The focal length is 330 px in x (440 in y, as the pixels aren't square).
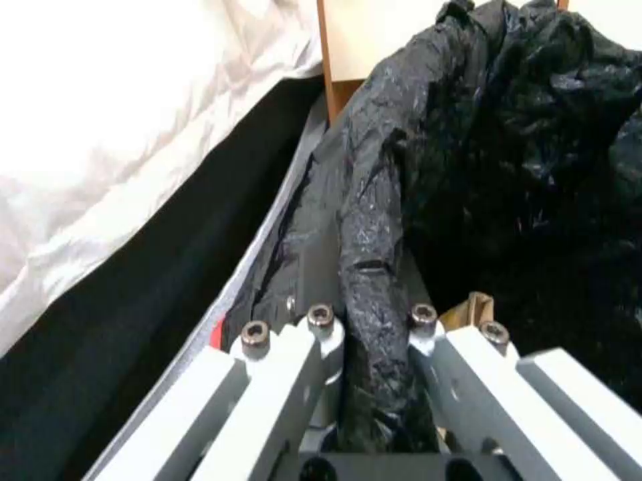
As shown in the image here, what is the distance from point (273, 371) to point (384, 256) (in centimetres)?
4.2

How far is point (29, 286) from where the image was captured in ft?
0.72

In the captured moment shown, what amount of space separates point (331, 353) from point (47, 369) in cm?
33.0

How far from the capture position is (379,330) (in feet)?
0.29

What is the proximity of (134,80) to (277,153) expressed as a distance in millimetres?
366

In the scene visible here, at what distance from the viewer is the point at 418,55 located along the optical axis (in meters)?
0.13

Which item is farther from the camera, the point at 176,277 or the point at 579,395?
the point at 176,277

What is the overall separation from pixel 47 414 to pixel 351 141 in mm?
351

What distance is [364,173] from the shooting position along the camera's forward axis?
0.11m

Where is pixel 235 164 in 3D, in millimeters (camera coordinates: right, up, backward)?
(-135, 89, -514)

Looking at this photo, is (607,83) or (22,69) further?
(22,69)

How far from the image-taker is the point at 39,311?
229mm

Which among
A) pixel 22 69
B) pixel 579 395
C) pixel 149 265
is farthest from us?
pixel 149 265

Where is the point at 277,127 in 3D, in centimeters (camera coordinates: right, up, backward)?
(-8.5, 16.3, -63.5)

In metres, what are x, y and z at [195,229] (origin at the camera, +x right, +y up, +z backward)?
(-0.169, 0.010, -0.439)

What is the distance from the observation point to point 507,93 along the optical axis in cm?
15.9

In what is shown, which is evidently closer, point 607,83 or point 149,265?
point 607,83

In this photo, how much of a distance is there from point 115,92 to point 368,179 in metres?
0.26

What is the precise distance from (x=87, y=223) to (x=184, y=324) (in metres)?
0.20

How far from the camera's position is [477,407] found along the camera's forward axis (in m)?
0.07

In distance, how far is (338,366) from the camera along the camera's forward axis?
0.09m

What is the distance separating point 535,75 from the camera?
0.15m

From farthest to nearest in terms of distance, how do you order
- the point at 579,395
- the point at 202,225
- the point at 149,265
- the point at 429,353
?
the point at 202,225, the point at 149,265, the point at 429,353, the point at 579,395
